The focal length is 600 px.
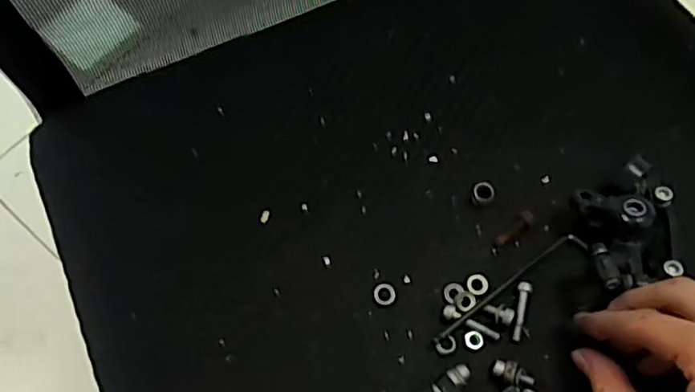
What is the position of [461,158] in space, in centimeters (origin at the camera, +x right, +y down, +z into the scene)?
(7.3, -2.4, 38.5)

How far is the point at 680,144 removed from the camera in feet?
1.251

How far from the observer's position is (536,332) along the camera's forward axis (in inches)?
13.23

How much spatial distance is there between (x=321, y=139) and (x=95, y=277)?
0.161 m

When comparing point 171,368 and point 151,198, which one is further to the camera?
point 151,198

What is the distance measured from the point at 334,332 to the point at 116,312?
0.125 metres

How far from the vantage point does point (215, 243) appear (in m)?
0.358

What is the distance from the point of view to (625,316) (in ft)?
0.924

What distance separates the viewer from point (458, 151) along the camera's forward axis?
38.6 cm

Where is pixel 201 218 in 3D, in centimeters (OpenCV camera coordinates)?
(-8.9, 1.4, 36.5)

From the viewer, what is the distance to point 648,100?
393mm

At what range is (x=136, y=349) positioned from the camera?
334 millimetres

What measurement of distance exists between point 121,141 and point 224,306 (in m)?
0.135

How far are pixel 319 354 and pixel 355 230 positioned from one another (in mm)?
77

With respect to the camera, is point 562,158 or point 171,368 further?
point 562,158

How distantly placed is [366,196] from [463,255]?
6.9 cm

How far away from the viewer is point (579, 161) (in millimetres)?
379

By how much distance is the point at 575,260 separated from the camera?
0.351 meters

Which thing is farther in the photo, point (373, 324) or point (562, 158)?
point (562, 158)

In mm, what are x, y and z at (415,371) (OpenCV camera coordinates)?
(37, 96, 328)

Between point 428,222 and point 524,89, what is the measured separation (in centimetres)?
11.8
